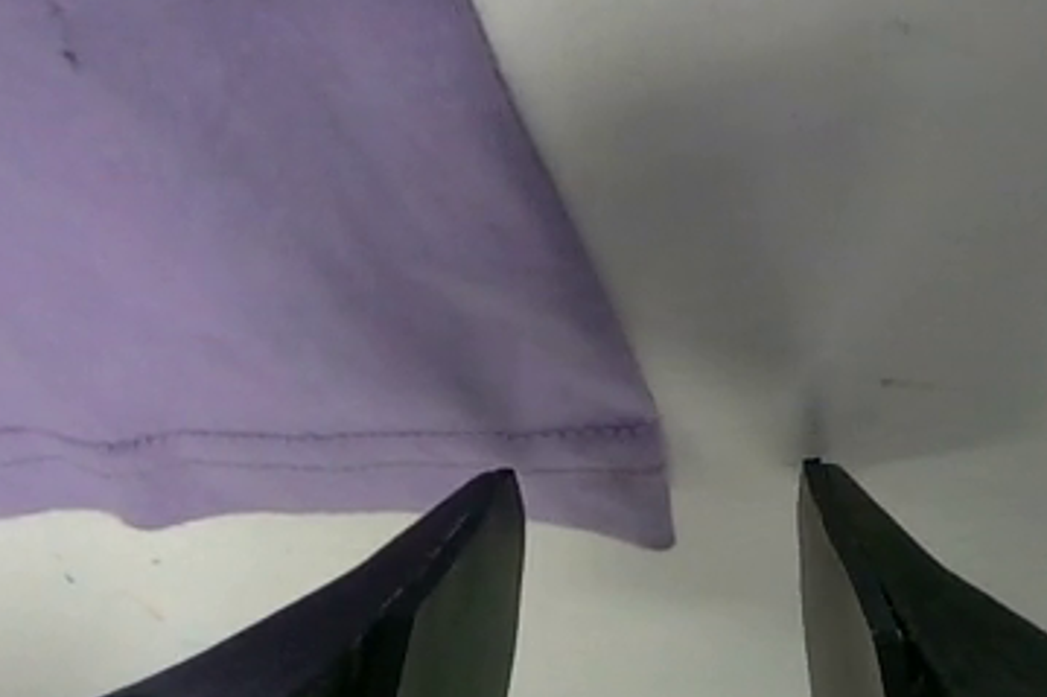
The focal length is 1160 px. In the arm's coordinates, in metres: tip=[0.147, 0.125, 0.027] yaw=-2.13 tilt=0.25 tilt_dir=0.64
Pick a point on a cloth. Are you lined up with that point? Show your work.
Cloth: at (164, 220)
Spot straight below the gripper: (673, 452)
Error right in the picture ≈ -0.061 m
Error up in the picture ≈ 0.032 m
Picture right, in the arm's axes = (cos(yaw), sin(yaw)) = (cos(-2.13), sin(-2.13)) = (-0.531, -0.848)
Picture up, in the arm's axes = (-sin(yaw), cos(yaw)) = (0.848, -0.531)
Move = error right × picture right + error up × picture up = -0.061 × (-0.531, -0.848) + 0.032 × (0.848, -0.531) = (0.060, 0.035) m
Target = tip + move = (0.147, 0.125) + (0.060, 0.035) = (0.207, 0.160) m
Length of the move = √(0.060² + 0.035²) = 0.069 m
Lined up (within 0.02 m)? 0.069 ≥ 0.02, so no
